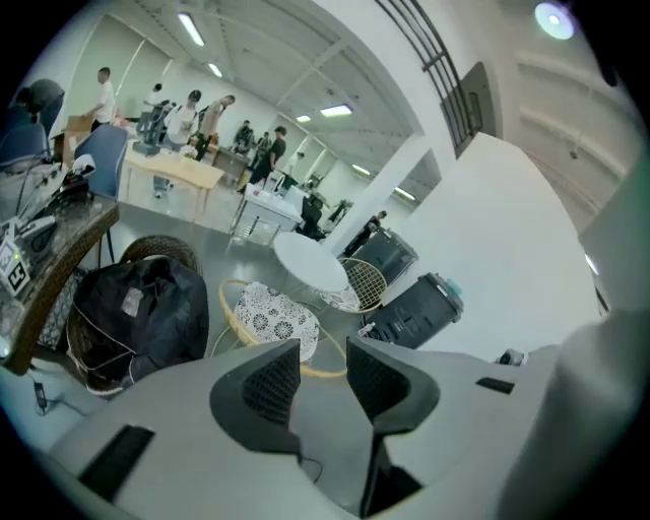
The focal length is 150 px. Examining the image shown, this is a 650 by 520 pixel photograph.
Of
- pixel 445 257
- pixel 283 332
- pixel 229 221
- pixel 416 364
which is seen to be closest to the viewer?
pixel 416 364

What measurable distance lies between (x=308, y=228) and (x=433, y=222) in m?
1.98

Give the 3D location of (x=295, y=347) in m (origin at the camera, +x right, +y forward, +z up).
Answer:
(-0.020, 0.095, -0.060)

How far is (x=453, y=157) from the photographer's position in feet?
6.03

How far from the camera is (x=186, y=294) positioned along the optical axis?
29.8 centimetres

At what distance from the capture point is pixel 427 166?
2215 millimetres

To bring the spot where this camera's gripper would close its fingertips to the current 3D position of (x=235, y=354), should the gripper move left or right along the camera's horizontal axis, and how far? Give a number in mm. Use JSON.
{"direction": "left", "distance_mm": 57}

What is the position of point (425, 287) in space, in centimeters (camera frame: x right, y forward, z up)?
(102.3, 140.0, -28.4)

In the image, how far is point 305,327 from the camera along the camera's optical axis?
0.70 meters

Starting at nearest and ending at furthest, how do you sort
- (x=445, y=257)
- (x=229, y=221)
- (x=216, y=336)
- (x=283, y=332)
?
(x=283, y=332), (x=216, y=336), (x=445, y=257), (x=229, y=221)

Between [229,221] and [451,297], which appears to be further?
[229,221]

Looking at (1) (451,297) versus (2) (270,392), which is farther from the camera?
(1) (451,297)

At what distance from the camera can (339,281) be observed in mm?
879

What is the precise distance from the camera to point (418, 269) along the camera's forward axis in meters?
1.99

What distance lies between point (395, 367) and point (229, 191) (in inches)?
151.34

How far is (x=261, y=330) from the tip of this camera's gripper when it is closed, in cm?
56.6

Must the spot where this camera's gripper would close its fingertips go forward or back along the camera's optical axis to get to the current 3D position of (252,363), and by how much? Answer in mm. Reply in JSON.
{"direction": "back", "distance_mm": 45}

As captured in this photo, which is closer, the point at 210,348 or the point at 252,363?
the point at 252,363

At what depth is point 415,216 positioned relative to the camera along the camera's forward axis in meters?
2.23

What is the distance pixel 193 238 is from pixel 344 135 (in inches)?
189.91

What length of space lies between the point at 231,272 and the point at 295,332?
0.94 meters

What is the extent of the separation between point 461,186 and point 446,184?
0.837 ft

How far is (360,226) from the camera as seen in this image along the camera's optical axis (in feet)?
7.09

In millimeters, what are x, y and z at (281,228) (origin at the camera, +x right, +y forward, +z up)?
(-530, 1840, 398)

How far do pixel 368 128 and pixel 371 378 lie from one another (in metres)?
4.22

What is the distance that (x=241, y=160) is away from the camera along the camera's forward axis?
3.04m

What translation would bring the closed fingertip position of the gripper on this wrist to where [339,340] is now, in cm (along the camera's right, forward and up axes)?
(14.0, 130.9, -74.6)
